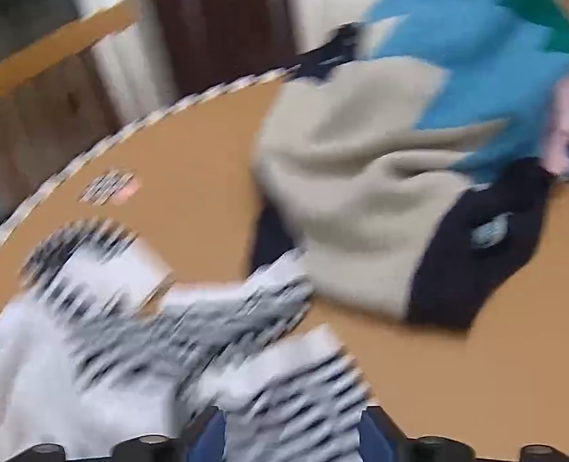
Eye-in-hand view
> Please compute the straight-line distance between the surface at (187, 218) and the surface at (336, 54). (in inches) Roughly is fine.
9
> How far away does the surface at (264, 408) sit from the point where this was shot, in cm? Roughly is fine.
29
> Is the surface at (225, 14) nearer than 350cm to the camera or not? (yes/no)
Yes.
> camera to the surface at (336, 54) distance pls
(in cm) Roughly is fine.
51
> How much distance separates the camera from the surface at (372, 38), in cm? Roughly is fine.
44
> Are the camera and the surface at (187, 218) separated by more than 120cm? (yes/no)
No.
